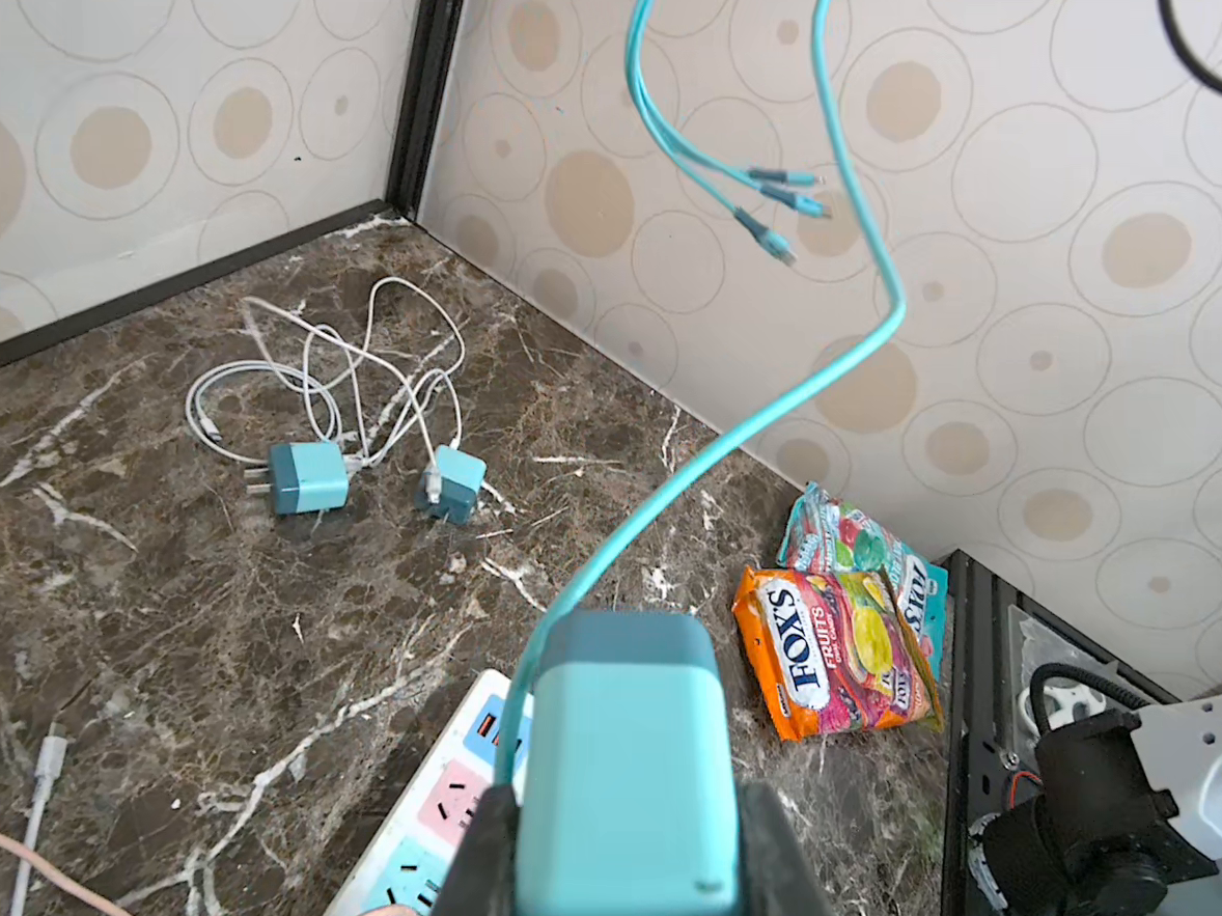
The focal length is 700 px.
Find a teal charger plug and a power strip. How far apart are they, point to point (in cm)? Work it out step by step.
Teal charger plug: at (628, 847), depth ≈ 7.5 cm
Power strip: at (407, 859), depth ≈ 33.7 cm
Gap across the image ≈ 18.6 cm
Depth gap = 33.7 − 7.5 = 26.2 cm
Total distance = √(gap across the image² + depth gap²) = √(18.6² + 26.2²) = 32.1 cm
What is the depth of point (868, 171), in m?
0.618
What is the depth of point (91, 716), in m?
0.351
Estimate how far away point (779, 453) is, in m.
0.787
